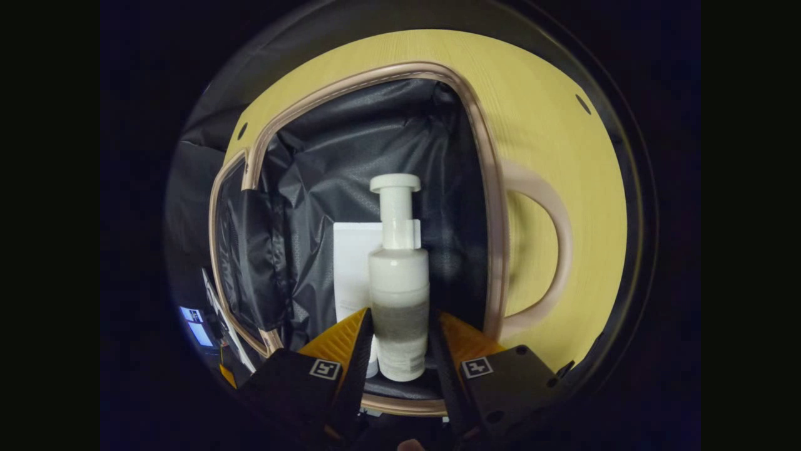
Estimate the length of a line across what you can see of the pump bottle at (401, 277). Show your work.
Physical size ≈ 3.4 cm
Edge pixels: (369, 278), (429, 277)
Apparent size = √((429 − 369)² + (278 − 277)²) = 60 px
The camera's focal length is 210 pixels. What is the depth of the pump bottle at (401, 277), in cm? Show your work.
Depth = focal length × physical size / apparent size = 210 × 3.4 / 60 = 11.9 cm
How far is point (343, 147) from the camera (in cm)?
18.7
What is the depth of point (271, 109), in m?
0.213
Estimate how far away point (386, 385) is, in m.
0.151
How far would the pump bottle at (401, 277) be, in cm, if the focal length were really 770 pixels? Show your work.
Depth = focal length × physical size / apparent size = 770 × 3.4 / 60 = 43.6 cm
